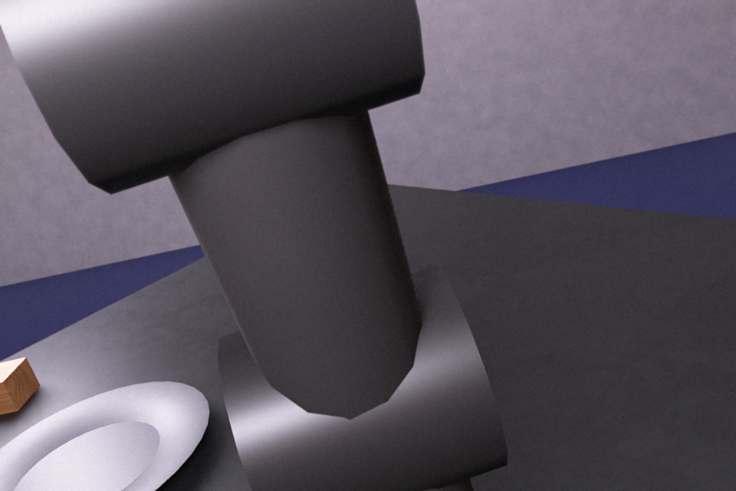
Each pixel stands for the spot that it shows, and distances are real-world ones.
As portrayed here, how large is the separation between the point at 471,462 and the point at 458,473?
0.010 metres

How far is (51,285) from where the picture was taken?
3882 millimetres

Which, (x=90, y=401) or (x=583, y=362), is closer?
(x=583, y=362)

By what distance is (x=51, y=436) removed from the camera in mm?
768

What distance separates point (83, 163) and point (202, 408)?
524 millimetres

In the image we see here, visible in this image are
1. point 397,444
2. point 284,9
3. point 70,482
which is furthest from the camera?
point 70,482

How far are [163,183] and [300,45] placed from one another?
3.591 metres

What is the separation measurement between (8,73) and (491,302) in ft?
11.206

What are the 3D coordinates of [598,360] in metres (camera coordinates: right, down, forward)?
(0.181, 0.090, 0.637)

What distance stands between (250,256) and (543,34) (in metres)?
3.012

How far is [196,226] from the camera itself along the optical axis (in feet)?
0.925

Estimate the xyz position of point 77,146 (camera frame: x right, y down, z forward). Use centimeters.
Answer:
(-8.0, -2.7, 22.4)

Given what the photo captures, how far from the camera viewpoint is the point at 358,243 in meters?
0.283

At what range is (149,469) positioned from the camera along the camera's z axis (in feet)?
2.185

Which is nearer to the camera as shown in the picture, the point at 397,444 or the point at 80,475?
the point at 397,444

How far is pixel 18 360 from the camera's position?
897 millimetres

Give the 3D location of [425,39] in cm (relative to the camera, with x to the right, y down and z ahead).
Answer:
(22.7, -80.8, 318.6)

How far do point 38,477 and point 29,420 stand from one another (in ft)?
0.448

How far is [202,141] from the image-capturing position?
23.8cm

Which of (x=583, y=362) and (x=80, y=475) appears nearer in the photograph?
(x=583, y=362)

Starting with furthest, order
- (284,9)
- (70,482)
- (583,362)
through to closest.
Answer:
(70,482)
(583,362)
(284,9)

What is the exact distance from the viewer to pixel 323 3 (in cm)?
21.5

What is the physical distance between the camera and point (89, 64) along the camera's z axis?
0.211m
